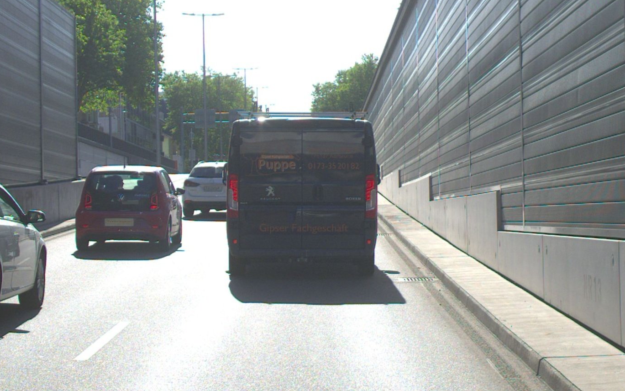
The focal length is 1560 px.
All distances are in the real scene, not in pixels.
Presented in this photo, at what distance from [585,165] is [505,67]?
21.7ft

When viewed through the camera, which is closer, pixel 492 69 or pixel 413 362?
pixel 413 362

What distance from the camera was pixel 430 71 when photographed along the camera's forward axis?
3627cm

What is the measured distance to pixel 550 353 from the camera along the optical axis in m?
11.8

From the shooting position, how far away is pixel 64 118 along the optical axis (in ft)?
116

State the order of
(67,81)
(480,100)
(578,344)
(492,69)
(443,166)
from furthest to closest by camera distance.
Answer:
(67,81) > (443,166) > (480,100) > (492,69) > (578,344)

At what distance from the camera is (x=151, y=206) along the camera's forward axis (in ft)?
86.3

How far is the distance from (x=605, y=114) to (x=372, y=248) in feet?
25.4

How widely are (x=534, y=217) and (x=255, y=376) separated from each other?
7002 millimetres

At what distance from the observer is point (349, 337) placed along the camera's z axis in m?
13.9

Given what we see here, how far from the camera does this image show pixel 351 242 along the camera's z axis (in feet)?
67.1

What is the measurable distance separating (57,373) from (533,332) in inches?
162

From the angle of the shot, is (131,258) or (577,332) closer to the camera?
(577,332)

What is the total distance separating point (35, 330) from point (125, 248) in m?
12.5

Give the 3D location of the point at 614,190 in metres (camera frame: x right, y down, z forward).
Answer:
(2.43, -0.04, 12.58)

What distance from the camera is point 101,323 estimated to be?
14.9m

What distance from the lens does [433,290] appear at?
19363 millimetres

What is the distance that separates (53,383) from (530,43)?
343 inches

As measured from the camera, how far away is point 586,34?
13836mm

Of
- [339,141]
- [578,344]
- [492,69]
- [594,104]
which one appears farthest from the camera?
[492,69]

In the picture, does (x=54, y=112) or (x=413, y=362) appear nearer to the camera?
(x=413, y=362)

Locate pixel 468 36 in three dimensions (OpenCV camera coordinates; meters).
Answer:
(2.59, -2.63, 26.06)

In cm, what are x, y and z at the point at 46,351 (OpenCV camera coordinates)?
(-216, 126, 1269)
